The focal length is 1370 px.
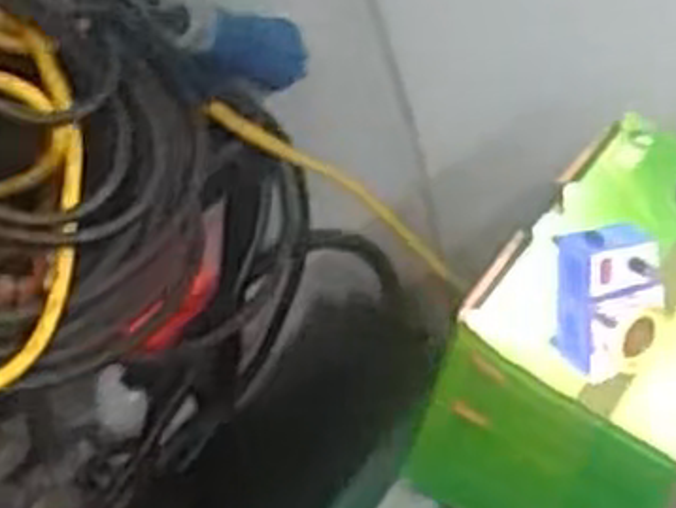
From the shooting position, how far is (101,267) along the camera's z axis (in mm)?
783

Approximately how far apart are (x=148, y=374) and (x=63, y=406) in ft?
0.241

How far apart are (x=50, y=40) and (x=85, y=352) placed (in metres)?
0.207

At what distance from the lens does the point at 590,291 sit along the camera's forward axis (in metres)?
0.554

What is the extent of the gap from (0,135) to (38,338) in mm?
171

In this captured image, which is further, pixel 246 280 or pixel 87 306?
pixel 246 280

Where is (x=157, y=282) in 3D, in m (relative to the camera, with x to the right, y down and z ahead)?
(-0.108, 0.017, 0.819)

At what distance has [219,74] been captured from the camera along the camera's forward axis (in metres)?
1.012

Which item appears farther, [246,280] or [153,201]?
[246,280]

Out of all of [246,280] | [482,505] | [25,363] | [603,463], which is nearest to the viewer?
[603,463]

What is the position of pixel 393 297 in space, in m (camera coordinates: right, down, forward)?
(0.044, 0.034, 1.097)

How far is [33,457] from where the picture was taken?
44.26 inches

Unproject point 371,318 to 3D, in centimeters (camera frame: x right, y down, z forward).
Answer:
(2.7, 5.1, 111.0)

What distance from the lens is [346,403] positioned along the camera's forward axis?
113.8 centimetres

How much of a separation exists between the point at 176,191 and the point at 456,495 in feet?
1.023

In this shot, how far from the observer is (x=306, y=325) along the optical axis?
1.118 m

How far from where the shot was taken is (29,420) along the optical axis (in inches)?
44.08

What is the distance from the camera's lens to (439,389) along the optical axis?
547mm

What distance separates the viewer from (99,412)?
3.710ft

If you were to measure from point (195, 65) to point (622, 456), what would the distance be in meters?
0.586

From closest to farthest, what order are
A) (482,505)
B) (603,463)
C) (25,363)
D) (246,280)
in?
(603,463)
(482,505)
(25,363)
(246,280)

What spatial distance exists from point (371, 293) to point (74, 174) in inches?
14.54

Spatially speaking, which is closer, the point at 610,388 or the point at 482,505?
the point at 610,388
